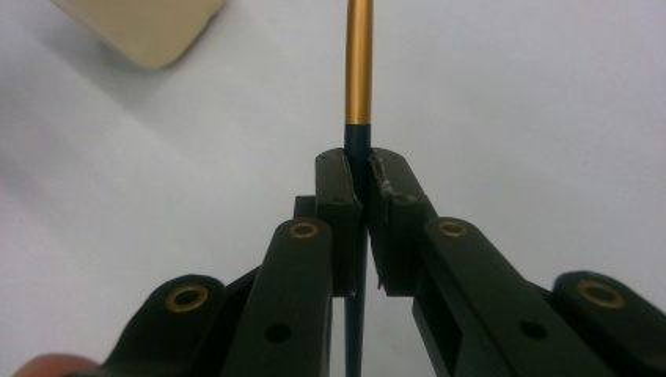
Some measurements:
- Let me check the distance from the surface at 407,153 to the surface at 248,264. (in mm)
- 107 mm
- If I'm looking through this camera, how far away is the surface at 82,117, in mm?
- 224 mm
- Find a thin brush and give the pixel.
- 358,65
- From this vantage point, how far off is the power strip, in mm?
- Power strip not found
